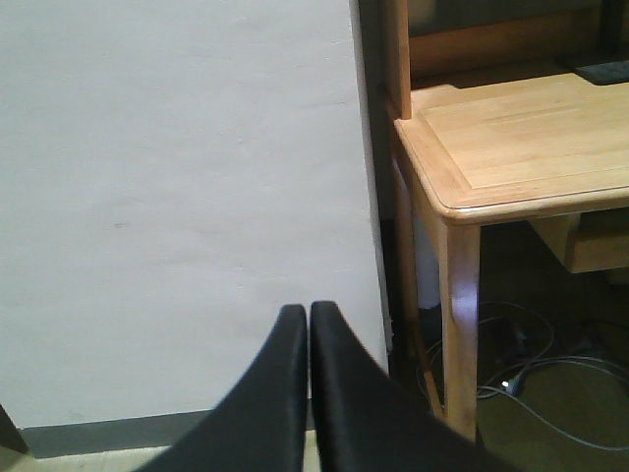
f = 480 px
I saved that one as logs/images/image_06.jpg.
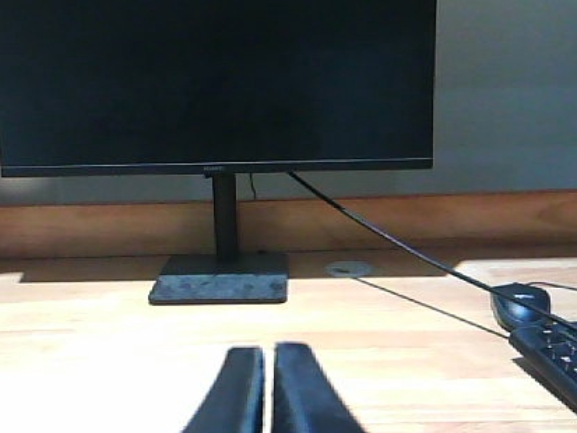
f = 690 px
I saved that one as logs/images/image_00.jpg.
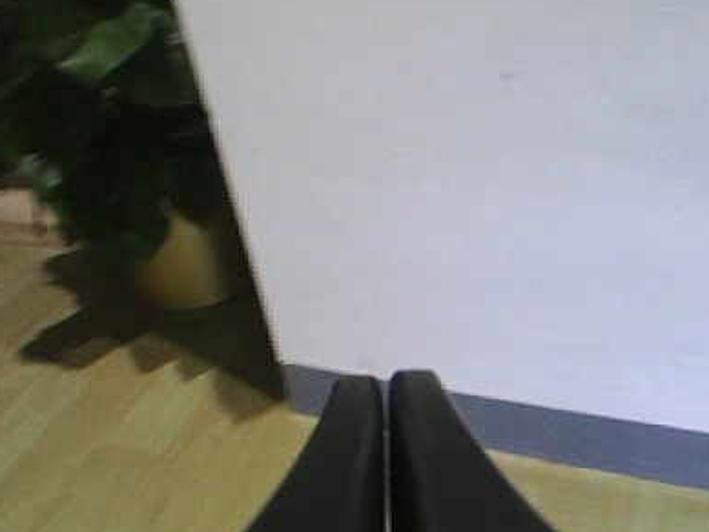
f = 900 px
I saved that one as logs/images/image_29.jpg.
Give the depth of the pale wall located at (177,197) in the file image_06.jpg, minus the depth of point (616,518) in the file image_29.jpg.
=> -42.3 cm
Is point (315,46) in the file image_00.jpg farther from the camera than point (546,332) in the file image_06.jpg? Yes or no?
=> no
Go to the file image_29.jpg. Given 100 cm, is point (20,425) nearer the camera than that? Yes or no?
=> no
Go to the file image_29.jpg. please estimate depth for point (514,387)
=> roughly 132.6 cm
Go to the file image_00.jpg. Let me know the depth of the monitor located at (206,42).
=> roughly 84.9 cm
